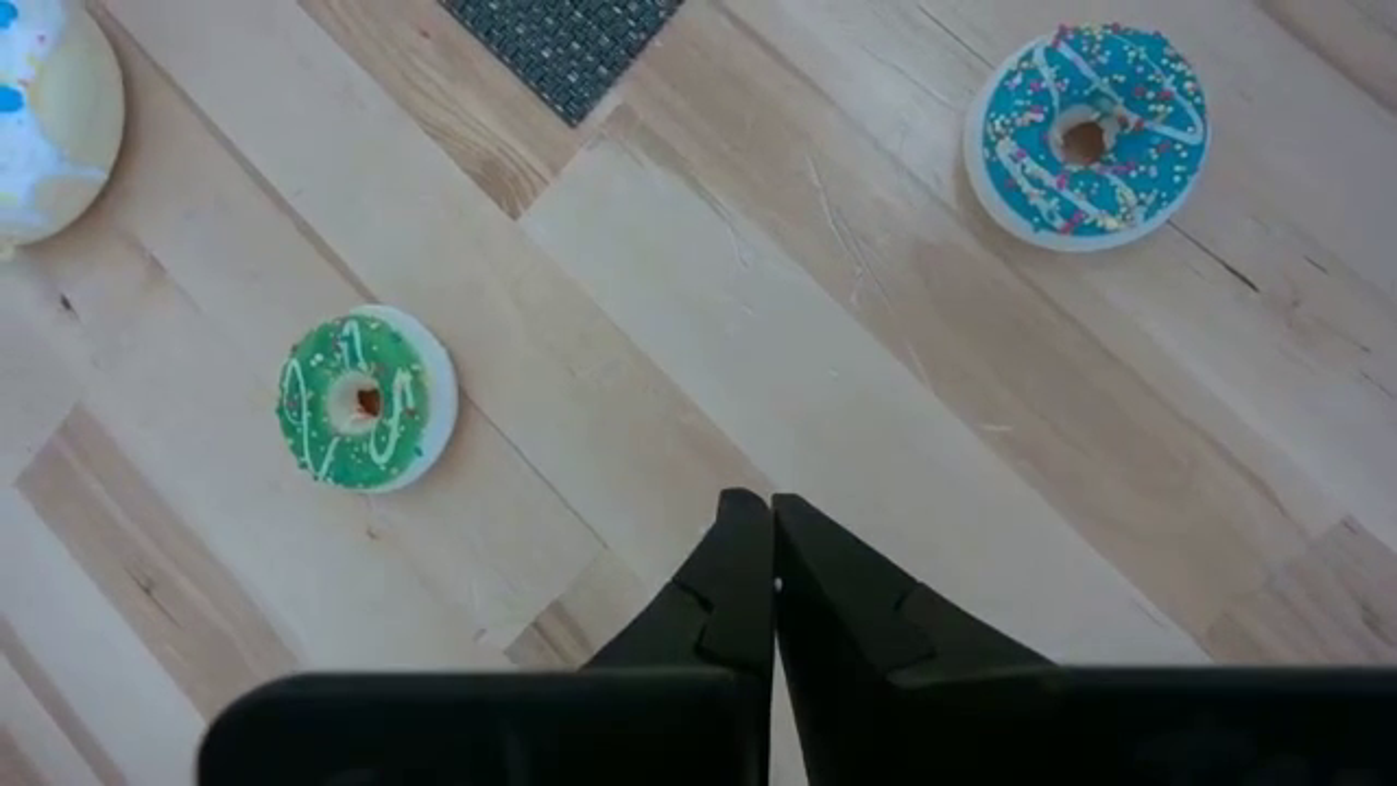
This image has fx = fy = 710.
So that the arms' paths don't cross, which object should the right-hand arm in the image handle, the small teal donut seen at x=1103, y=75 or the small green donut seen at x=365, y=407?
the small teal donut
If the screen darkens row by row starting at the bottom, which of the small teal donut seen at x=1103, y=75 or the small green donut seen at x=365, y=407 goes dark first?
the small green donut
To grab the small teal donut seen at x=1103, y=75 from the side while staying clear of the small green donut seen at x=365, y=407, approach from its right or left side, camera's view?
right
